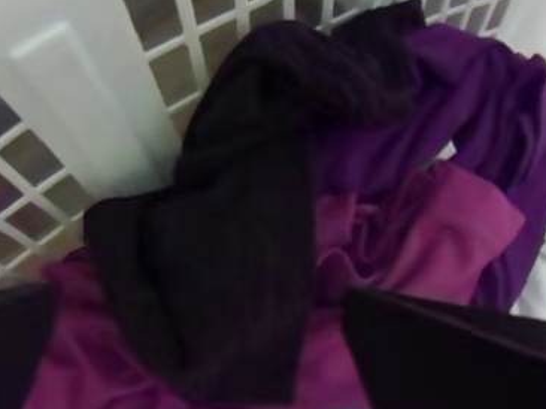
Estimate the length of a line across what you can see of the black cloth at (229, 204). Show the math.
Physical span ≈ 13.3 cm
Edges: (161, 376), (301, 24)
Span in pixels = √((301 − 161)² + (376 − 24)²) = 379 px
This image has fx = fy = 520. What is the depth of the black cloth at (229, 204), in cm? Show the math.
Distance = focal length × physical span / span in pixels = 520 × 13.3 / 379 = 18.2 cm
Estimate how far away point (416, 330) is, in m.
0.080
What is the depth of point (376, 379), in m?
0.094
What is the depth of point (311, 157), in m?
0.177
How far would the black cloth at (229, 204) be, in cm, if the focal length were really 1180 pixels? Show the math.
Distance = focal length × physical span / span in pixels = 1180 × 13.3 / 379 = 41.4 cm
